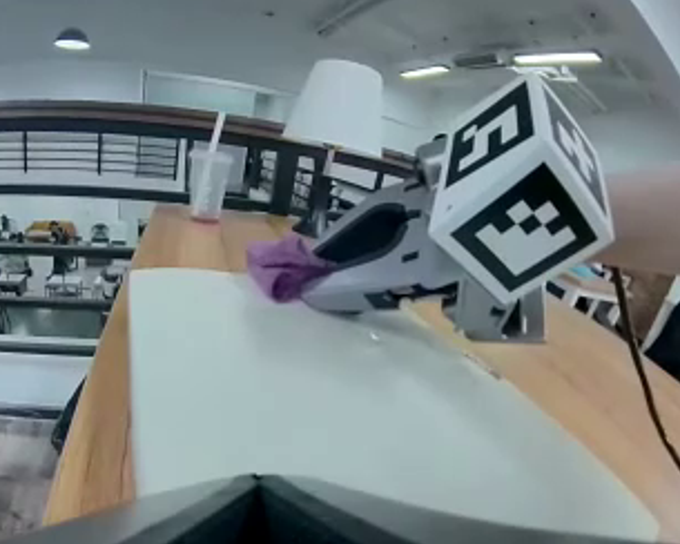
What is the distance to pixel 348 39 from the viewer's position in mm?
5503

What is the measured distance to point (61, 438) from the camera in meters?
0.53

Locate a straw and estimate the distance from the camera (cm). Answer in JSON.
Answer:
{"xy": [217, 134], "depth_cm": 62.1}

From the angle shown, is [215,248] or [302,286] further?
[215,248]

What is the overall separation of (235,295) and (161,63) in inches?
241.00

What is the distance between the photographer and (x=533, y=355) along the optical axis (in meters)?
0.48

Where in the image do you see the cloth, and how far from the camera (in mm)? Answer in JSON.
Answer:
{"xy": [279, 266], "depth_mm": 254}

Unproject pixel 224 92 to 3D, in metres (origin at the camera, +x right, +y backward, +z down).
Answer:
(-1.843, -5.235, -3.140)

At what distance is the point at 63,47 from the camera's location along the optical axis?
3645 millimetres

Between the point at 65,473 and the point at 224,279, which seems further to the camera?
the point at 224,279

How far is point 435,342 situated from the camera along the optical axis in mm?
261

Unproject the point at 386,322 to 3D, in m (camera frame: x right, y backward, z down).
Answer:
(0.038, -0.271, 0.039)

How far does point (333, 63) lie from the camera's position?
25.22 inches

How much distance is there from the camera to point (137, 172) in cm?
470.4

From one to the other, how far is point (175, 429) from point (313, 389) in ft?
0.24

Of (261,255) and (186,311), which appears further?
(261,255)

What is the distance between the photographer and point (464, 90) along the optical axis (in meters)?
6.15

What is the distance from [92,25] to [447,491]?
6388 mm

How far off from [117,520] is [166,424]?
7.3cm
